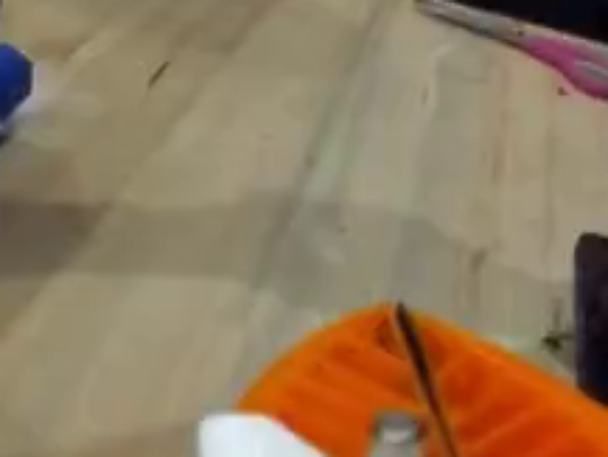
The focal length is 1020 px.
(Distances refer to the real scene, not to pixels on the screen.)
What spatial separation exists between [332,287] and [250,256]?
4.3 centimetres

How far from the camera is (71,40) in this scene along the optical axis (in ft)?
2.256

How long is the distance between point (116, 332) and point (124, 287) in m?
0.035

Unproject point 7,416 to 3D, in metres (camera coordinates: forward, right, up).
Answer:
(0.374, -0.113, -0.072)

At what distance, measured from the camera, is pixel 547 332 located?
0.527 m

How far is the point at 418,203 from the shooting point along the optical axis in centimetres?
61.2

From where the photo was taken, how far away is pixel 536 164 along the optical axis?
702mm

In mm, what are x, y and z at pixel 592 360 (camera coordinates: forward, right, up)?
(498, 132, -62)

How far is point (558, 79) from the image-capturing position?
852 millimetres

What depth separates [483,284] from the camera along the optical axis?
0.552 m

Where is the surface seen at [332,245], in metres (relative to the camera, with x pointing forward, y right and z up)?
(0.546, 0.014, -0.009)

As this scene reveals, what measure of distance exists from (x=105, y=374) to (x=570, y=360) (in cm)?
22.9

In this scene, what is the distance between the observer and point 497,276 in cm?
56.2

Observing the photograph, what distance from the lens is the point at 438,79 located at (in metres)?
0.789

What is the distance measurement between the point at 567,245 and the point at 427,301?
0.131 meters

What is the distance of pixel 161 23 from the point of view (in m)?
0.750
